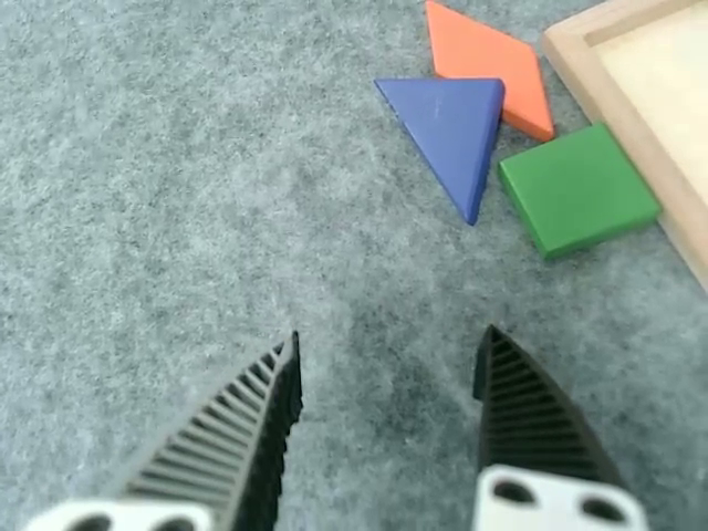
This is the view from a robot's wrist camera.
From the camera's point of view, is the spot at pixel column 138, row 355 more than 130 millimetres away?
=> Yes
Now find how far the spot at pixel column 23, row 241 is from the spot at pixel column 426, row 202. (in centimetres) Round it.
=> 16 centimetres
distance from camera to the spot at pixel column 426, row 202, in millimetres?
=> 175 millimetres
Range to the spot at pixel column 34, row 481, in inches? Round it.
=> 7 inches
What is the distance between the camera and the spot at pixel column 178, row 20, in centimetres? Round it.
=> 23 centimetres
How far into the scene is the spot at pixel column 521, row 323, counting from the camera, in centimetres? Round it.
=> 15 centimetres
